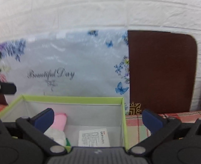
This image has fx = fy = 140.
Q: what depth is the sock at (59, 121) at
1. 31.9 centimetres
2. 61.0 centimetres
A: 1
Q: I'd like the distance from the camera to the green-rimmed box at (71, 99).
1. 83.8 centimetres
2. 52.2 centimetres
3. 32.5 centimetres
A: 3
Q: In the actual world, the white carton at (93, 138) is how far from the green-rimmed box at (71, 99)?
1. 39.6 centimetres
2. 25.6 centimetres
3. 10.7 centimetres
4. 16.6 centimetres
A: 3
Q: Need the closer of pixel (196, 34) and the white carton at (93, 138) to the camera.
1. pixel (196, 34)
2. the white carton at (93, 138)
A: 2
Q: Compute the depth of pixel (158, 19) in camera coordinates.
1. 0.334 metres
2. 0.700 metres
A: 1
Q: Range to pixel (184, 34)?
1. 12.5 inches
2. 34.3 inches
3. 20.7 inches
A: 1
